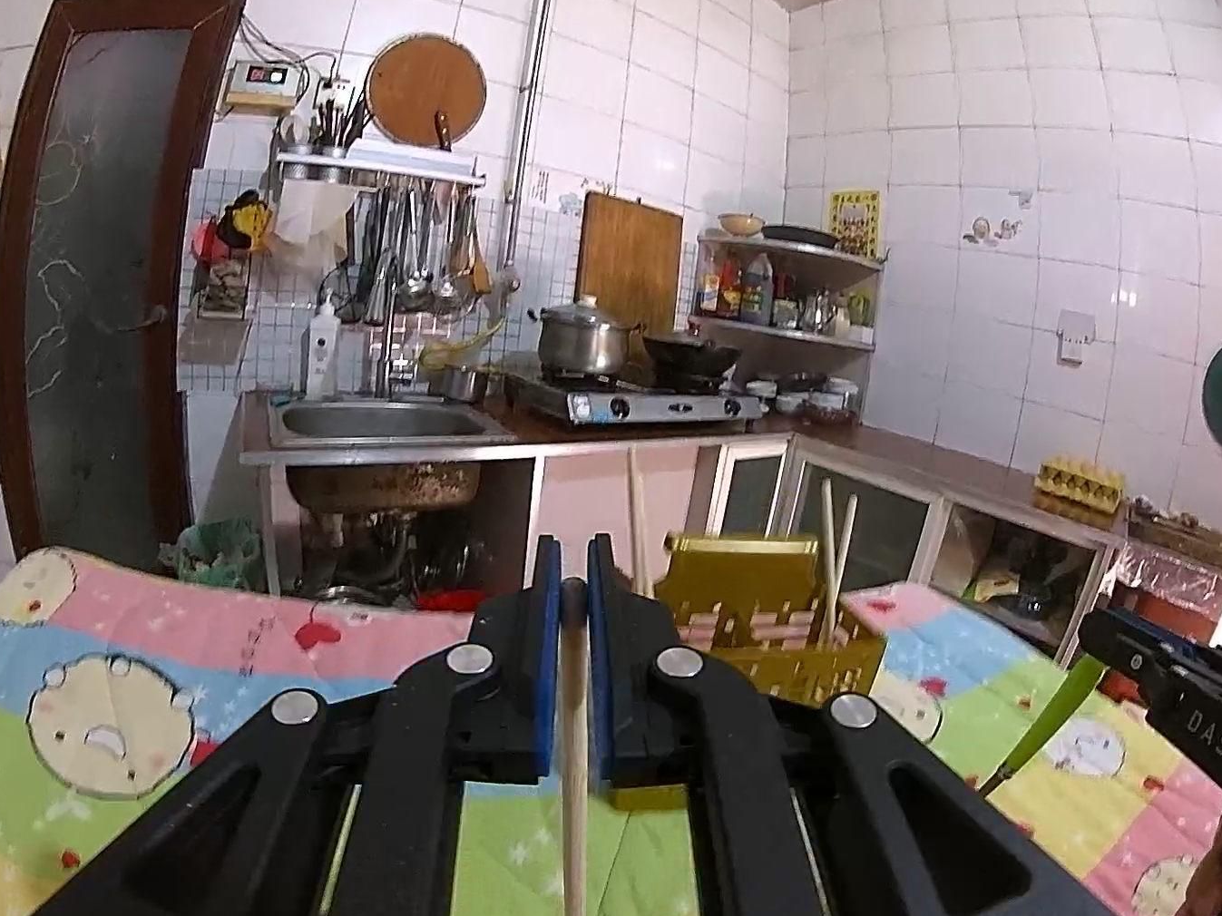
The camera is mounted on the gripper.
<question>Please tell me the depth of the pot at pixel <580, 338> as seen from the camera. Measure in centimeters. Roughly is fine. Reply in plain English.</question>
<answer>143 centimetres.</answer>
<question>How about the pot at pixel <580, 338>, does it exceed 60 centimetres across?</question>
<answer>no</answer>
